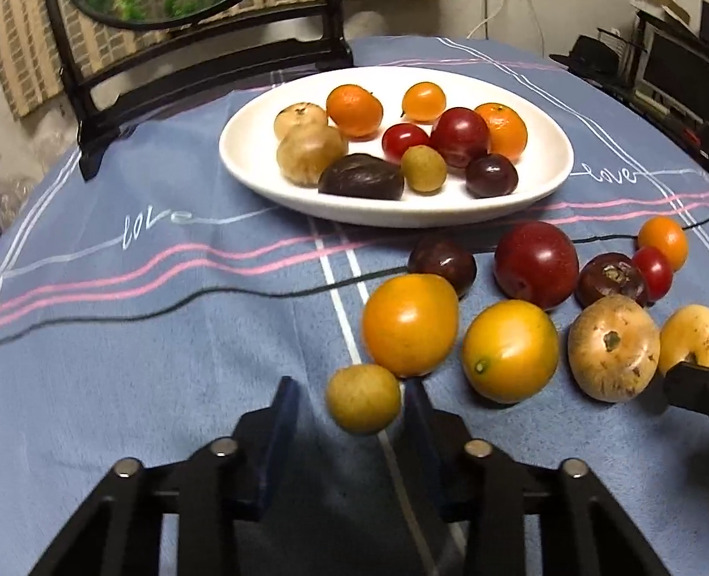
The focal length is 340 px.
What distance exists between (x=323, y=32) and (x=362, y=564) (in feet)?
1.677

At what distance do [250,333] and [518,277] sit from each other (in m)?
0.119

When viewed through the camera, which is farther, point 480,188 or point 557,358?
point 480,188

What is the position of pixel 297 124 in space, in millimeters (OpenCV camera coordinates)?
(-39, -115, 213)

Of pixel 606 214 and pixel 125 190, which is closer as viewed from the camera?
pixel 606 214

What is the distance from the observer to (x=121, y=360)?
0.447 feet

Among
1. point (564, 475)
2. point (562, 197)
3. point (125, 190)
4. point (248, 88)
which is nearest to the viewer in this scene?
point (564, 475)

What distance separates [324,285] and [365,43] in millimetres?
523

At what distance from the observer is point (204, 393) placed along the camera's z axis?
128 mm

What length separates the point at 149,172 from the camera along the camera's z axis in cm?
24.2

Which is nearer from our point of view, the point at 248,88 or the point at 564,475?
the point at 564,475

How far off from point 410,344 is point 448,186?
0.126m

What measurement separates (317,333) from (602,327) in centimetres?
12.2

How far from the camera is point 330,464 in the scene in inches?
4.31

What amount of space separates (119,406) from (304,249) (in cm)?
12.4

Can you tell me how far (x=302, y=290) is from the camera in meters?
0.161

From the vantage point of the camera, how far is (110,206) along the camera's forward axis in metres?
0.222

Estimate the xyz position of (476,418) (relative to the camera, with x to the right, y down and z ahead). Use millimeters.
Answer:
(48, 51, 117)

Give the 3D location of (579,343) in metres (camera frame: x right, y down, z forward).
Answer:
(0.091, 0.022, 0.112)

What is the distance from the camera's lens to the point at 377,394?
105 millimetres

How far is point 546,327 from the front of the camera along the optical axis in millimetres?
103

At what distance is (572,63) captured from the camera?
2.634ft

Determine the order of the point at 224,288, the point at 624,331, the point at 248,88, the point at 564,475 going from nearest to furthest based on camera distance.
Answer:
the point at 564,475
the point at 624,331
the point at 224,288
the point at 248,88
